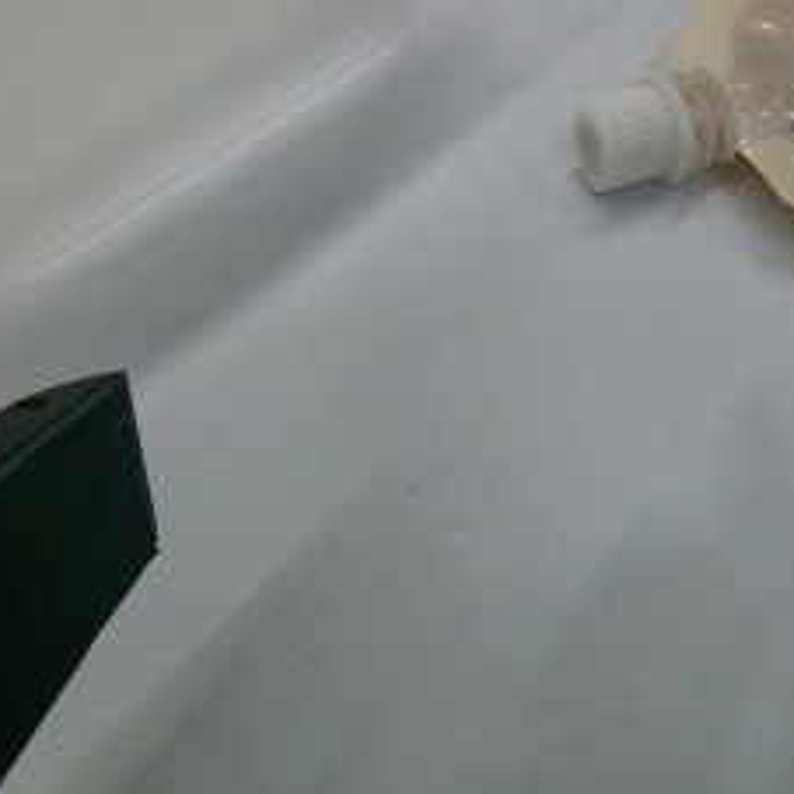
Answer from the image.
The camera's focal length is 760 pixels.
Q1. How wide does the white cap measure (centimeters)?
A1. 2.2 centimetres

Q2. Find the distance between the white cap and the camera. [centimeters]
A2. 14.1 centimetres

